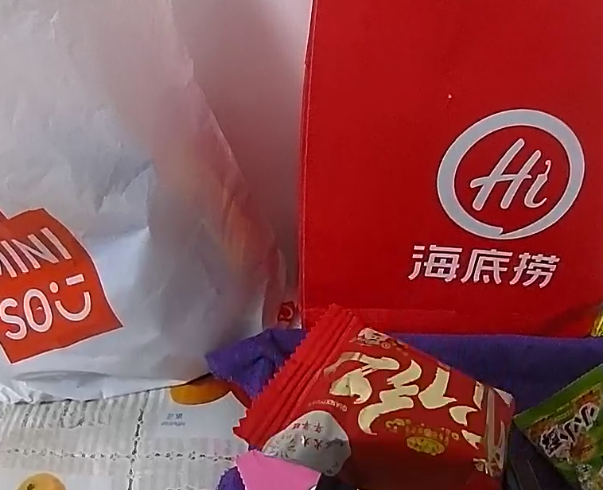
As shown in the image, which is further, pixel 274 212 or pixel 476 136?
pixel 274 212

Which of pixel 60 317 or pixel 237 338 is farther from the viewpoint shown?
pixel 237 338

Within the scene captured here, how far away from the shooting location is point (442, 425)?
9.9 centimetres

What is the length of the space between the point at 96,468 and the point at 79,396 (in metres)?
0.058

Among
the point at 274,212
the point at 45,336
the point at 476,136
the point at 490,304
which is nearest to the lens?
the point at 476,136

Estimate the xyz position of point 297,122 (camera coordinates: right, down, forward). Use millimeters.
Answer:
(-6, -88, 349)

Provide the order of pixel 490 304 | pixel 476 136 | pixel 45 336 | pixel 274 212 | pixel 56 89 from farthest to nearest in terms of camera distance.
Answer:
pixel 274 212, pixel 490 304, pixel 45 336, pixel 476 136, pixel 56 89

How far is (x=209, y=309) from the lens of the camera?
285 mm

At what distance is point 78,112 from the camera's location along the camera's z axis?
7.23 inches

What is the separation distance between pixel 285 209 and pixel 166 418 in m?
0.180

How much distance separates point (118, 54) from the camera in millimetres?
188

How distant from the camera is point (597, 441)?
228mm

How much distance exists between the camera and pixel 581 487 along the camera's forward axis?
0.720 ft

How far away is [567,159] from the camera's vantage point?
0.234 meters

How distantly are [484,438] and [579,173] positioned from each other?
19.9 cm

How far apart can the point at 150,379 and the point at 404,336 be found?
17.0cm

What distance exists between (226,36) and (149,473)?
0.903 ft

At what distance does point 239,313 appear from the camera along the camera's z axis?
0.309 m

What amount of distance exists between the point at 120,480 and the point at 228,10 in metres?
0.295

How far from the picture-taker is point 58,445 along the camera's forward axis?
0.278 meters

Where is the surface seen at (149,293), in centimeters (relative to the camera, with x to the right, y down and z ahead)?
(-8.1, 2.2, 25.1)

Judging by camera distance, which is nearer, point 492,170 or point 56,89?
point 56,89

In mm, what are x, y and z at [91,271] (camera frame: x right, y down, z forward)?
(-111, 9, 240)
